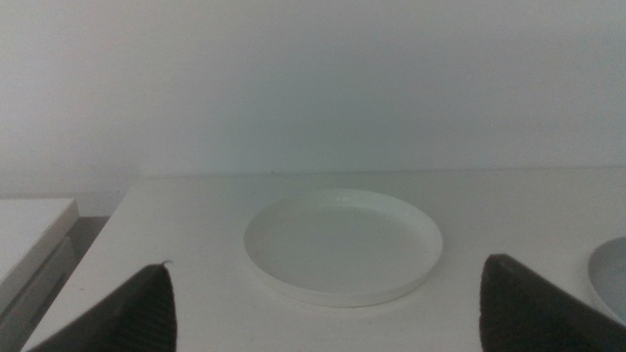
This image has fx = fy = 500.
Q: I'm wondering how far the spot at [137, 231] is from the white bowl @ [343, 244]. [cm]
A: 21.2
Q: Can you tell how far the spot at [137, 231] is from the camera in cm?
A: 51.8
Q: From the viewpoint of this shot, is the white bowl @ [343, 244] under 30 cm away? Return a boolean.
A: false
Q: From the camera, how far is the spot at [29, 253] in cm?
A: 47.4
